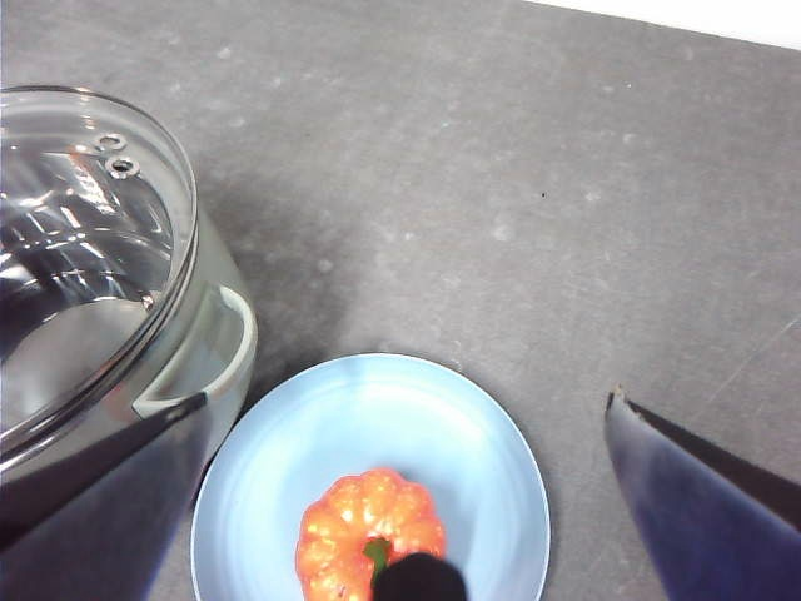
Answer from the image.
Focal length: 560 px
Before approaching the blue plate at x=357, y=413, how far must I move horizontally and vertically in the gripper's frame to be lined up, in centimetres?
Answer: 3.5 centimetres left; 13.3 centimetres down
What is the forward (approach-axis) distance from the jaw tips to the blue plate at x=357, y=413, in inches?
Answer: 8.0 inches
